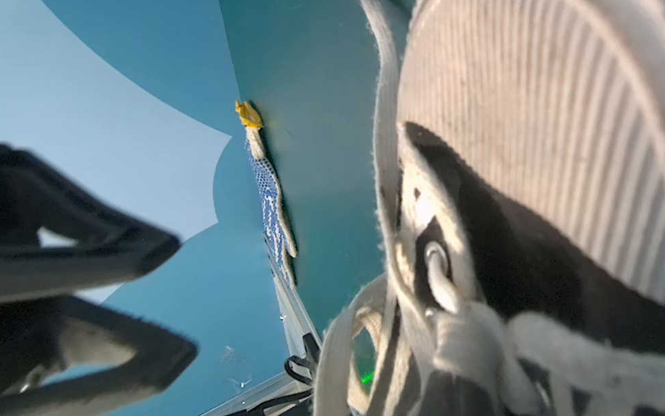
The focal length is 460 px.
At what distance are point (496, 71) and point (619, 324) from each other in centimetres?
4.0

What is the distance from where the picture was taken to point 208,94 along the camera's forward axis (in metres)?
0.670

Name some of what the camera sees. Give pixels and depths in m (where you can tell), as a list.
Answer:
- laces [467, 340]
- toe cap [602, 108]: 0.051 m
- glove [272, 206]: 0.569 m

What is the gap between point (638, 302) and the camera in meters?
0.056

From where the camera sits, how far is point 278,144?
0.480 m

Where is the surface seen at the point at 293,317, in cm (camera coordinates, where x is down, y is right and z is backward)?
(14.2, -4.6, -73.5)

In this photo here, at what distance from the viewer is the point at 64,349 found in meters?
0.151

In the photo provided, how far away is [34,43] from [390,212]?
0.606 meters

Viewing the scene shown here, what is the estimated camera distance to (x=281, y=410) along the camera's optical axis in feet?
1.860

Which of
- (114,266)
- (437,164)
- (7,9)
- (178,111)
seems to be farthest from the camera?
(178,111)

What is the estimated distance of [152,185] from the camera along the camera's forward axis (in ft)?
2.354

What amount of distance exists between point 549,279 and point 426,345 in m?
0.047

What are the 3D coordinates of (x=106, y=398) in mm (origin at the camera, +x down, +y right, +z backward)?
(36, -45, -121)

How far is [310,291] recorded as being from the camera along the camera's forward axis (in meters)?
0.540

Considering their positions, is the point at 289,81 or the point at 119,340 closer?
the point at 119,340

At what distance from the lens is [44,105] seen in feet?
2.070

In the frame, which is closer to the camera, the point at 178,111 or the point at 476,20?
the point at 476,20
